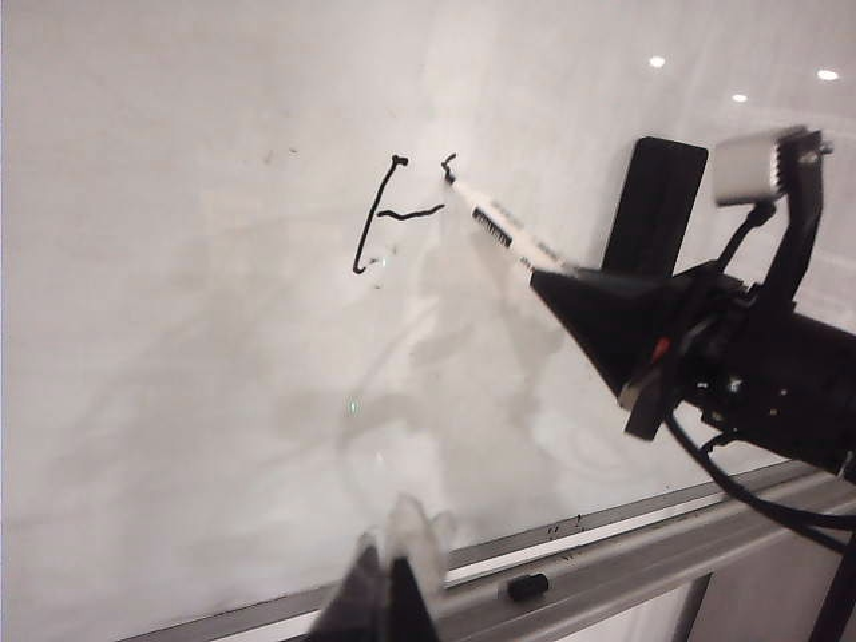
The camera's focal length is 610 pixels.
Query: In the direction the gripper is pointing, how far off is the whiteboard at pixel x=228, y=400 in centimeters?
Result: 19.3
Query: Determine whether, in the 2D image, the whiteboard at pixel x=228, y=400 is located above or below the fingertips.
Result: above
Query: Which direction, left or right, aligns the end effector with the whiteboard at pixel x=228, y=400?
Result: left
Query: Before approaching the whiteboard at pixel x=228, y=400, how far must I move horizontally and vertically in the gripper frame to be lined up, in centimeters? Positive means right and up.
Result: -10.3, -11.1
